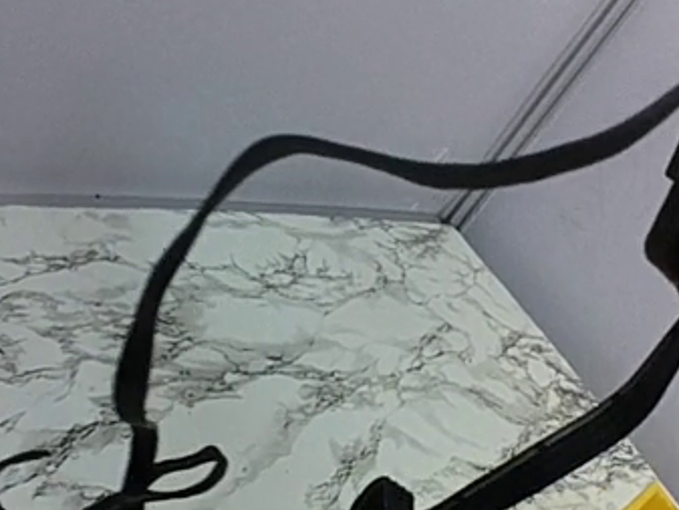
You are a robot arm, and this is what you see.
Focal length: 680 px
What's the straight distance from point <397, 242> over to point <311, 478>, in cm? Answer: 40.8 cm
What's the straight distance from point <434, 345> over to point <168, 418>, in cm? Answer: 32.3 cm
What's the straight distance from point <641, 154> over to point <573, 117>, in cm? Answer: 11.3 cm
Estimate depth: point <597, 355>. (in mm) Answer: 846 mm
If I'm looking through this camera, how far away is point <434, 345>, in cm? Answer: 69.0 cm
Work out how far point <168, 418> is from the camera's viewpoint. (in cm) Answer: 45.1 cm
